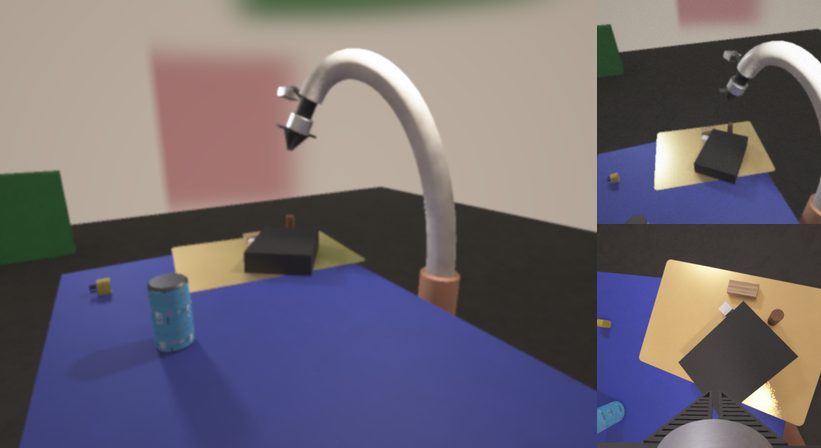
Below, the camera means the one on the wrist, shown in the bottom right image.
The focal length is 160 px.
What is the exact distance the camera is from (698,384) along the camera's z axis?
0.399 metres

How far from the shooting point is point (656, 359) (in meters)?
0.503

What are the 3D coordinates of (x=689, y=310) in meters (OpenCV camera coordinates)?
(-0.060, -0.079, 0.479)

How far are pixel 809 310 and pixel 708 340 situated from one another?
10.38 inches

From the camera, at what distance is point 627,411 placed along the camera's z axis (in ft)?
1.724

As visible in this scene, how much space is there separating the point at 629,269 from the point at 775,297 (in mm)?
1691

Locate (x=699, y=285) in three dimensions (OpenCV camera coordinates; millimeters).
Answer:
(-27, -153, 473)

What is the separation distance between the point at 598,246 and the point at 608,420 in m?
2.042

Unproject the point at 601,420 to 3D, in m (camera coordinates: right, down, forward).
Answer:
(-0.300, 0.236, 0.448)

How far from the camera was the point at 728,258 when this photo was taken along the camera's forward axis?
4.436ft

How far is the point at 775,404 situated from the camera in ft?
1.309

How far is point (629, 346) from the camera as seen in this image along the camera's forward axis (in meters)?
0.536

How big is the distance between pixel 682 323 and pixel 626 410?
348 millimetres

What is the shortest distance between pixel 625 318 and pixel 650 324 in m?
0.103

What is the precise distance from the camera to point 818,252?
1159 millimetres

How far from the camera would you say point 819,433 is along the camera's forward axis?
110.3 cm

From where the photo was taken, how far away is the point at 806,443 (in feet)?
3.687
